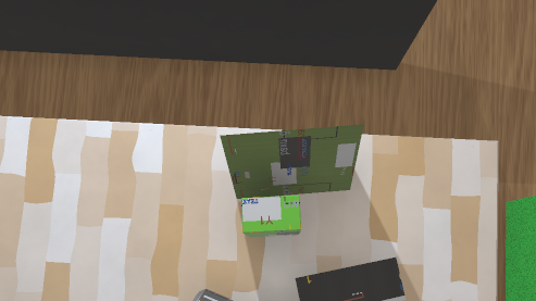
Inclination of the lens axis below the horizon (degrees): 79 deg
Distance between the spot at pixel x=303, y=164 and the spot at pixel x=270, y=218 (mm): 71 millimeters
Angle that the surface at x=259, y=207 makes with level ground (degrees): 0 deg
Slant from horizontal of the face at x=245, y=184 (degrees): 72 deg
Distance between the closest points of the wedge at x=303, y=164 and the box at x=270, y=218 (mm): 11 millimeters
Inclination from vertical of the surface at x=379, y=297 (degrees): 80 deg
